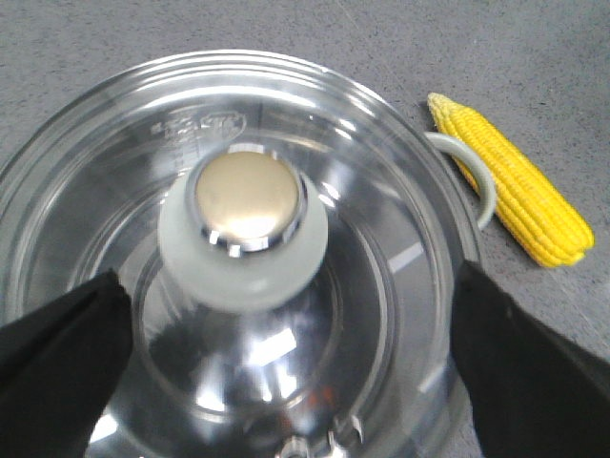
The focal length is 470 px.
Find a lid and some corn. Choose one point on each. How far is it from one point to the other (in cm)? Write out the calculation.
Lid: at (337, 348), depth: about 28.3 cm
Corn: at (547, 226), depth: about 35.9 cm
Difference across the image: about 18.0 cm
Depth difference = 35.9 - 28.3 = 7.6 cm
Total distance = sqrt(difference across the image^2 + depth difference^2) = sqrt(18.0^2 + 7.6^2) = 19.5 cm
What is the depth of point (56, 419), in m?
0.075
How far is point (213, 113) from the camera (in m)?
0.277
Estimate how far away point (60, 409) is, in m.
0.076
